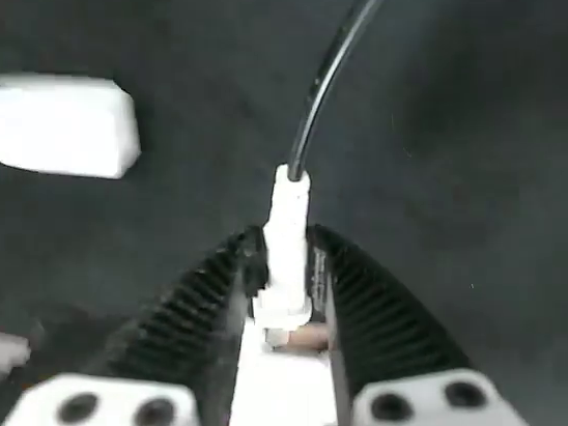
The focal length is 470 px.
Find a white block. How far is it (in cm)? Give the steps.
Pixel: (56, 128)
Endpoints: (61, 173), (66, 76)
Size in the image = √((66 − 61)² + (173 − 76)²) = 97 px
True size ≈ 3.7 cm
Distance = focal length × true size / size in the image = 470 × 3.7 / 97 = 17.9 cm
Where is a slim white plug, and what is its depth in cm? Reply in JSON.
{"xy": [286, 209], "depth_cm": 12.5}
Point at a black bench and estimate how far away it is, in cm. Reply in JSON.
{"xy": [528, 143], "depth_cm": 18.3}
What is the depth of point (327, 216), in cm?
21.1
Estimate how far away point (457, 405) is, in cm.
7.7
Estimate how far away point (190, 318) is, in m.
0.095
